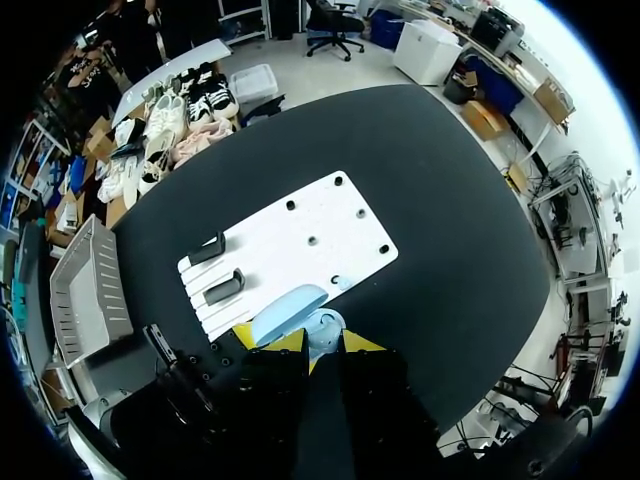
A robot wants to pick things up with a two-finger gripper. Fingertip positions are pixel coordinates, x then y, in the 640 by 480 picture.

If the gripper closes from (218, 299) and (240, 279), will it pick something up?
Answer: No

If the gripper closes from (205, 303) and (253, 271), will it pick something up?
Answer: Yes

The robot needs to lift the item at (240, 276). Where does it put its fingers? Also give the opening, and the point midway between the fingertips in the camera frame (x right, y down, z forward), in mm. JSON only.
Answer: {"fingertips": [[222, 276], [236, 303]], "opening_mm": 43, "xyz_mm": [-128, 52, 262]}

